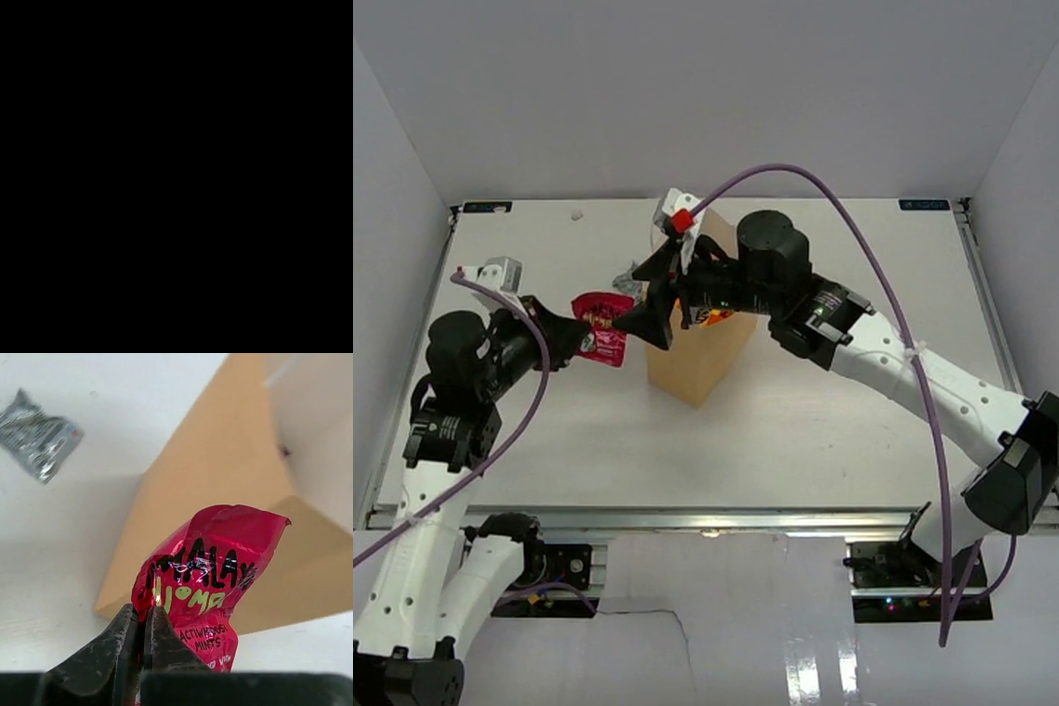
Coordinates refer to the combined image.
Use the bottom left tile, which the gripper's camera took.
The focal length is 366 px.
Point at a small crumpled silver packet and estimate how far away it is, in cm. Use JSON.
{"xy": [35, 432], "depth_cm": 41.6}
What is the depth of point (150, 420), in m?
0.52
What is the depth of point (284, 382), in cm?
32.1
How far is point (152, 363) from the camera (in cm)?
56.0
